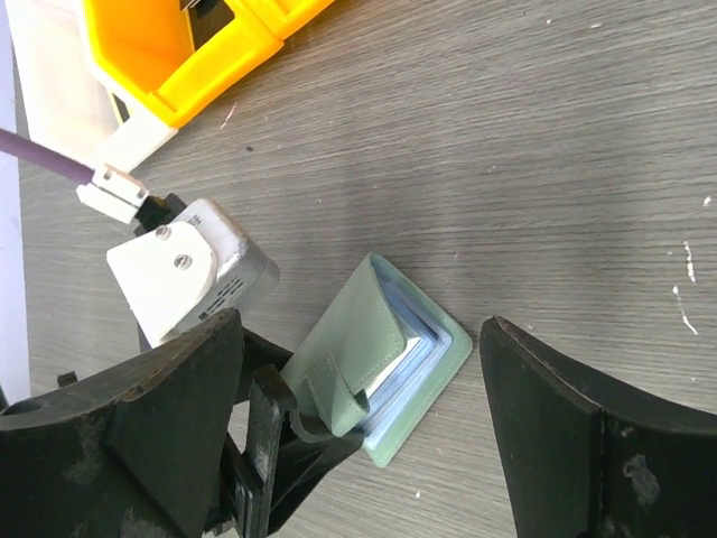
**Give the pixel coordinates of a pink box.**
There isn't a pink box in this view.

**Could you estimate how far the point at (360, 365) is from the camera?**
That's 242 millimetres.

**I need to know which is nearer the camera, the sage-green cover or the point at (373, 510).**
The sage-green cover, it seems.

